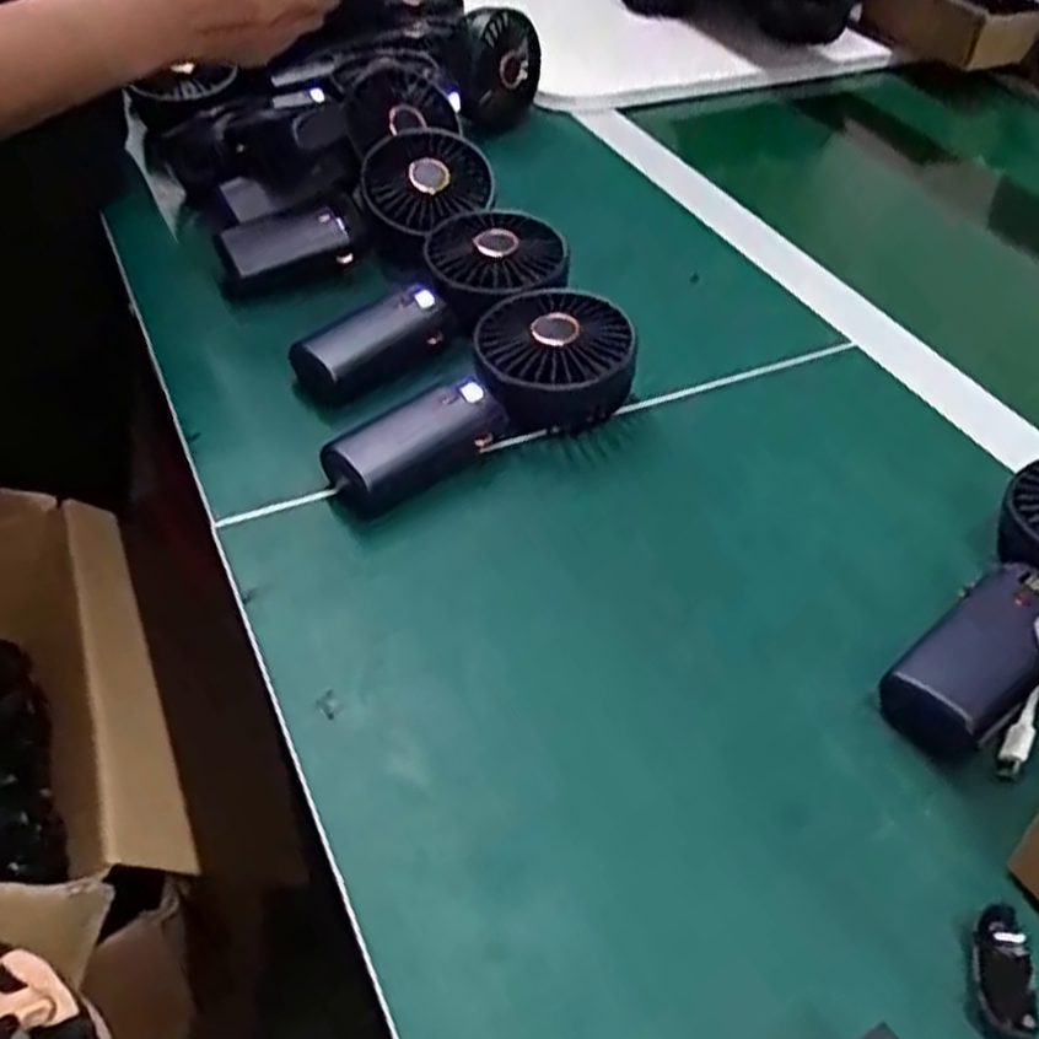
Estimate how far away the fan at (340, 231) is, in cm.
66.6
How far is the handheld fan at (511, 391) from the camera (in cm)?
53.3
